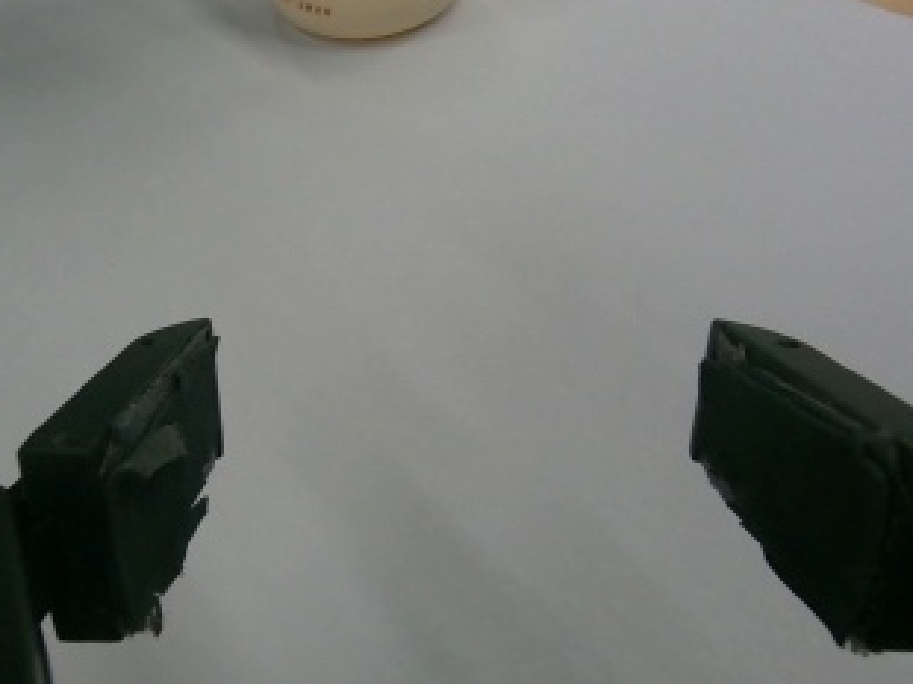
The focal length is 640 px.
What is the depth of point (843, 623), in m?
0.069
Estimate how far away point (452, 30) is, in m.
0.321
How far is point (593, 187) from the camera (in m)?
0.248
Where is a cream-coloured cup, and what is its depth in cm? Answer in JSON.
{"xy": [343, 7], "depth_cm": 30.1}
